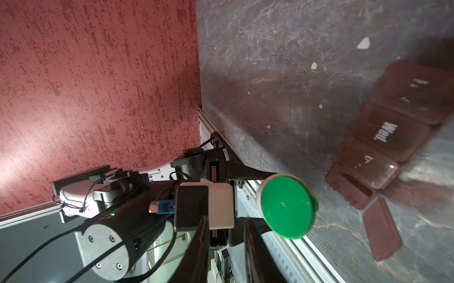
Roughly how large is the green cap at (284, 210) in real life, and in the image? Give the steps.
Actual size ≈ 4.0 cm
Opposite edges: (277, 233), (296, 178)
Apparent size = √((296 − 277)² + (233 − 178)²) = 58 px
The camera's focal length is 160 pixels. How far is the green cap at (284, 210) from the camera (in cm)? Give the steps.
Depth = focal length × actual size / apparent size = 160 × 4.0 / 58 = 11.0 cm
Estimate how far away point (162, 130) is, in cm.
68.9
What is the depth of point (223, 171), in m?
0.205
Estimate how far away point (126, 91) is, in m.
0.572
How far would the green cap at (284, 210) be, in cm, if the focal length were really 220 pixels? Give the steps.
Depth = focal length × actual size / apparent size = 220 × 4.0 / 58 = 15.2 cm
